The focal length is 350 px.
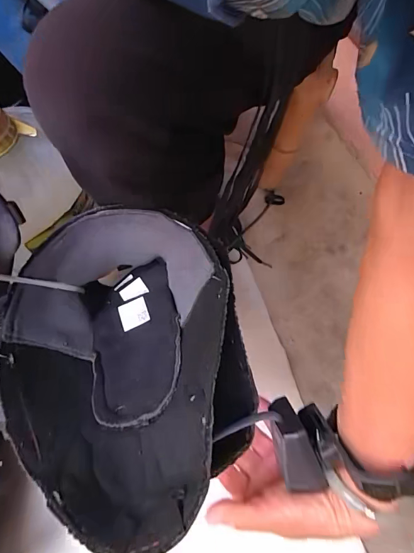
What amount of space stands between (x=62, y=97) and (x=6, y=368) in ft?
0.621

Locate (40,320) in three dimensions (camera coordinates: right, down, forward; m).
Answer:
(-0.140, 0.035, 0.294)

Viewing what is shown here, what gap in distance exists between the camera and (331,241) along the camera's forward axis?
26.94 inches

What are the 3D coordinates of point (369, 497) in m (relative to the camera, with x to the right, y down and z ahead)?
(0.107, 0.145, 0.260)

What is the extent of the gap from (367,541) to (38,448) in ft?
1.654

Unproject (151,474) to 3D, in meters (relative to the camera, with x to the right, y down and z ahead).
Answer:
(-0.035, 0.121, 0.234)

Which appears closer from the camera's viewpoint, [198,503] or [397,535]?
[198,503]

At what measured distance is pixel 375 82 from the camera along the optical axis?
156 millimetres

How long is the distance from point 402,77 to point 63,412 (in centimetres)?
27.2

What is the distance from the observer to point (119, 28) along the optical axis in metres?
0.183

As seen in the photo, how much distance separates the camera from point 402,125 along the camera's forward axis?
148mm

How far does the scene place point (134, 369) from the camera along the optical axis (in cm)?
28.8

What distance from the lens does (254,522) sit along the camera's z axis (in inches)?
11.34

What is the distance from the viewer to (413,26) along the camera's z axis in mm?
130

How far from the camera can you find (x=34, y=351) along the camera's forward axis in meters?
0.275

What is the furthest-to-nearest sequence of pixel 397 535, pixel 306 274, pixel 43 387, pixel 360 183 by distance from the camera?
pixel 360 183
pixel 306 274
pixel 397 535
pixel 43 387

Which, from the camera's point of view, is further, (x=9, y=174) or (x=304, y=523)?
(x=9, y=174)

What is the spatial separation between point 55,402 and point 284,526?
190mm

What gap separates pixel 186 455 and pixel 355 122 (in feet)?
2.349

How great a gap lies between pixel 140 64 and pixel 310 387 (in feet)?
1.703

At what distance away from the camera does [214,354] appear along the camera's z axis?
225 millimetres

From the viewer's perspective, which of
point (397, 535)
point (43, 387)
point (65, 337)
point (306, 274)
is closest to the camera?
point (43, 387)

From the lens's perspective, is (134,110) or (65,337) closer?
(134,110)
